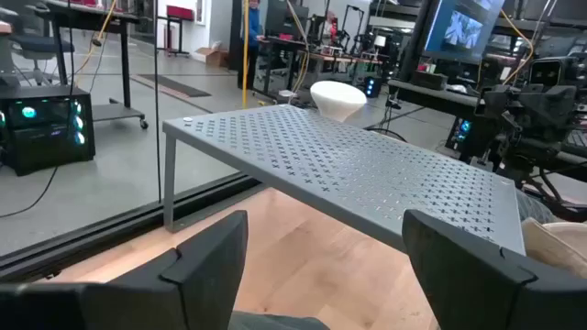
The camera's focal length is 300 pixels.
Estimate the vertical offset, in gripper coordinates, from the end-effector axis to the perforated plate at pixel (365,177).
down 4.4 centimeters
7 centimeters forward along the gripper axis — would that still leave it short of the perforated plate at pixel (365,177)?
yes
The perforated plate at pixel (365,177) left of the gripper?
no
